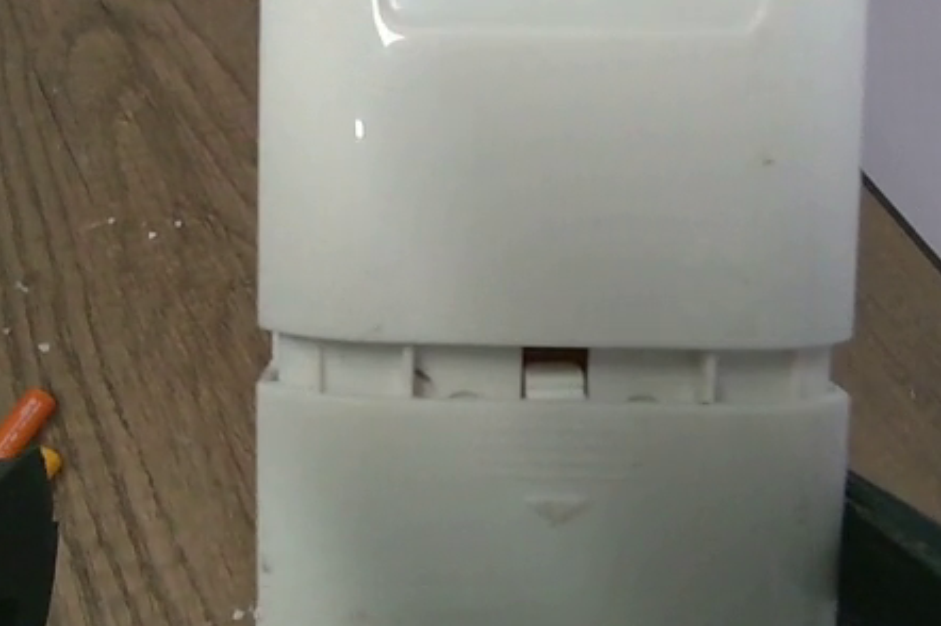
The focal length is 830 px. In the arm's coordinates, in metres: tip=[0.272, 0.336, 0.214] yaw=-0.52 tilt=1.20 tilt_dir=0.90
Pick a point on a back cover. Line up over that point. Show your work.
Back cover: at (546, 571)
Spot straight below the gripper: (448, 510)
Gap right in the image: about 0.002 m
Gap up in the image: about -0.013 m
Image right, in the arm's axes = (cos(yaw), sin(yaw)) = (cos(-0.52), sin(-0.52)) = (0.868, -0.497)
Image up, in the arm's axes = (-sin(yaw), cos(yaw)) = (0.497, 0.868)
Move = gap right * image right + gap up * image up = 0.002 * (0.868, -0.497) + (-0.013) * (0.497, 0.868) = (-0.005, -0.012) m
New position = tip + move = (0.272, 0.336) + (-0.005, -0.012) = (0.267, 0.324) m
Distance to move = sqrt((-0.005)^2 + (-0.012)^2) = 0.013 m
Already lined up (within 0.02 m)? 0.013 < 0.02, so yes
